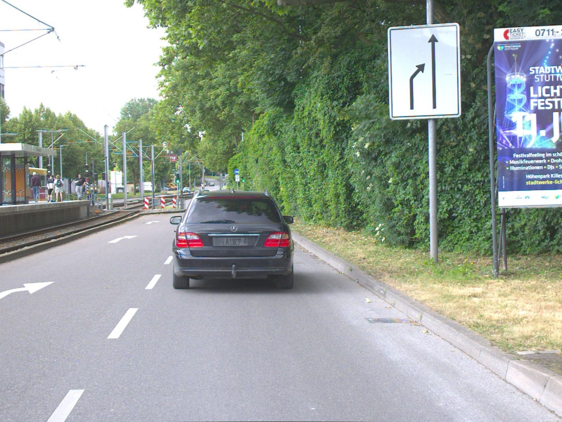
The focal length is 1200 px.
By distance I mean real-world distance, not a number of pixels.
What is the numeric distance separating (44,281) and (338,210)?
17.6 metres

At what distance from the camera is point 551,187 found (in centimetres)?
1782

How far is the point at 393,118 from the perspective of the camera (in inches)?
933

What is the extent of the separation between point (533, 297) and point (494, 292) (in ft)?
2.25

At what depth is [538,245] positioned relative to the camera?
2142cm

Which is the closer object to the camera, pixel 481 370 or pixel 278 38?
pixel 481 370

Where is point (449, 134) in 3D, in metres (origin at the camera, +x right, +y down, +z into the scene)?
(3.31, -1.50, 23.72)

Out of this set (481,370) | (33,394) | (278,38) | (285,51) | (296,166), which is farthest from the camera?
(296,166)

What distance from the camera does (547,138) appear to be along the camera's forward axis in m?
17.8

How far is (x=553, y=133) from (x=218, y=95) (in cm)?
5548

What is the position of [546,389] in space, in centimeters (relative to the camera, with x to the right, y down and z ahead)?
(186, 124, 849)

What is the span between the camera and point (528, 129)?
702 inches

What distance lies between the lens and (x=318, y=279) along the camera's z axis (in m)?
19.8

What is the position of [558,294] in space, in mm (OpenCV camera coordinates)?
(3484, 1037, 15150)

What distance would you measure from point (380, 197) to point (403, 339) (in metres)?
14.7

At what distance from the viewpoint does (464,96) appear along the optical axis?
20.8m

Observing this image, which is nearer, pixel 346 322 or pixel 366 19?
pixel 346 322

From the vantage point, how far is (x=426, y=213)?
23677mm

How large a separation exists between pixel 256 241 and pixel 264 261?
32 centimetres

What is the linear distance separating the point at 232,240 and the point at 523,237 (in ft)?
25.2

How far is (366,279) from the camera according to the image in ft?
63.5

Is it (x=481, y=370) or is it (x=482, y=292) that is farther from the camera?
(x=482, y=292)

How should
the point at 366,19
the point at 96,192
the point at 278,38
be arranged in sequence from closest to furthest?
the point at 366,19, the point at 278,38, the point at 96,192
